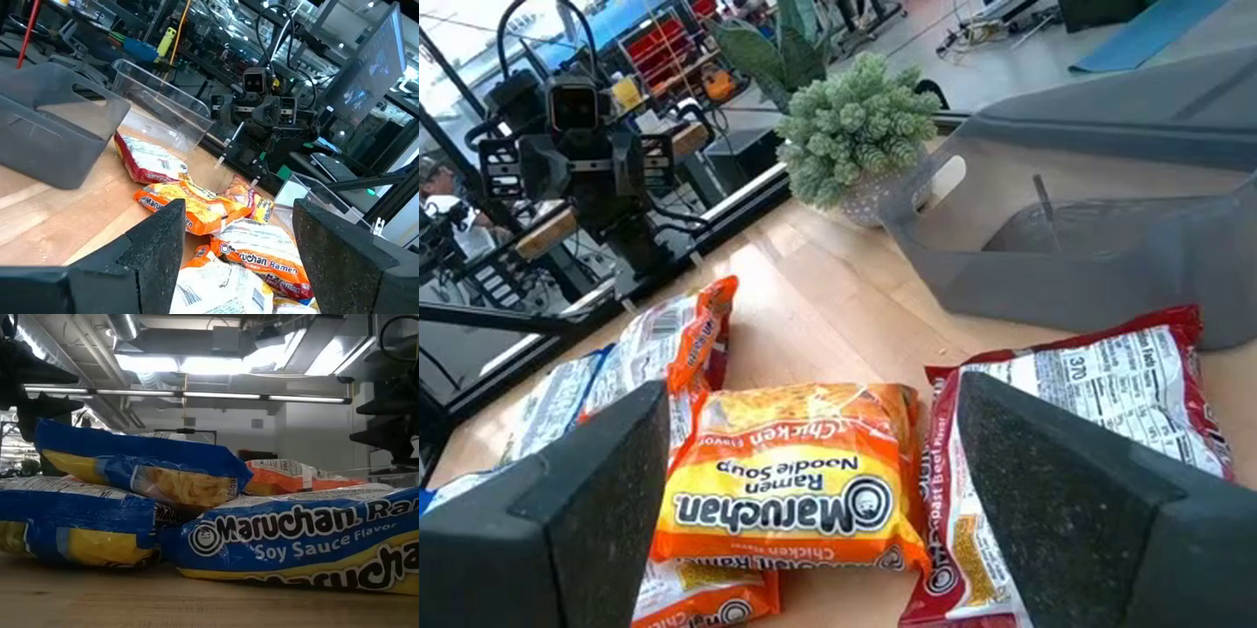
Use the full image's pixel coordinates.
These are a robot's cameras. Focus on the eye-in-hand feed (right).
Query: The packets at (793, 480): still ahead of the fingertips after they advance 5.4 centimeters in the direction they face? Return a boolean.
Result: True
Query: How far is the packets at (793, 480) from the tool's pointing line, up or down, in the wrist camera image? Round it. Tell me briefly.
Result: 11 centimeters down.
